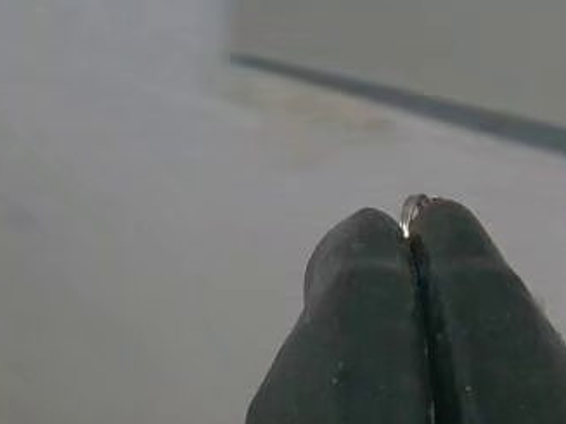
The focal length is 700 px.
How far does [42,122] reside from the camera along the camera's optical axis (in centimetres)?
46.8

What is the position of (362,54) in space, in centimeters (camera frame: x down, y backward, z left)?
(-6.8, -30.4, -3.5)

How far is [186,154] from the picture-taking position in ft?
1.296

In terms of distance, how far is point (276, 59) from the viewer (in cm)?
33.5

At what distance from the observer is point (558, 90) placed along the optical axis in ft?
0.840

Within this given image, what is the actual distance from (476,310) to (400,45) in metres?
0.237

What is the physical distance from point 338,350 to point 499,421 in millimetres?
16

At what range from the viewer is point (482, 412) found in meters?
0.060

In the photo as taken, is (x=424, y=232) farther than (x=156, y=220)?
No

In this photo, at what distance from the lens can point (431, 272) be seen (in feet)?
0.254

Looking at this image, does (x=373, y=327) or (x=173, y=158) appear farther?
(x=173, y=158)

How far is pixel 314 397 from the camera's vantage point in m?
0.063

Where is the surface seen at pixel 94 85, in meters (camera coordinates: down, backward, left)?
(-0.074, -0.424, 0.110)

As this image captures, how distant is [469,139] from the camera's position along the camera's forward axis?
0.941 feet

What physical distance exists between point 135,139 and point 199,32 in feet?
0.286

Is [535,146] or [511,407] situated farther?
[535,146]

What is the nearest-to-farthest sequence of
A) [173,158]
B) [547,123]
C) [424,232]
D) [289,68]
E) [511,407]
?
[511,407], [424,232], [547,123], [289,68], [173,158]

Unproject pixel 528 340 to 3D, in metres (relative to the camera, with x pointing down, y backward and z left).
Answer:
(0.012, -0.066, -0.024)

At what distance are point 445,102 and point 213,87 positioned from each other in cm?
13.0

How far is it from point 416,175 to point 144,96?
171 millimetres

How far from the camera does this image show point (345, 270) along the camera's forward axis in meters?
0.078

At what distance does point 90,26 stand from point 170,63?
0.063m

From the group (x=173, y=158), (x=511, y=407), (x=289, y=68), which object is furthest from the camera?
(x=173, y=158)
